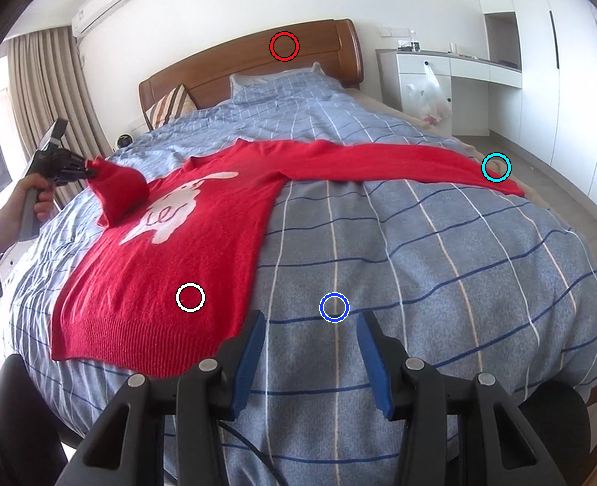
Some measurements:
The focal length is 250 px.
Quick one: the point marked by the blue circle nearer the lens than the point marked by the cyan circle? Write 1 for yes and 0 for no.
1
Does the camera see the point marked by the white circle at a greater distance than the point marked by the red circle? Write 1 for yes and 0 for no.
0
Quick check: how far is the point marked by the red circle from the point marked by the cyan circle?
69.7in
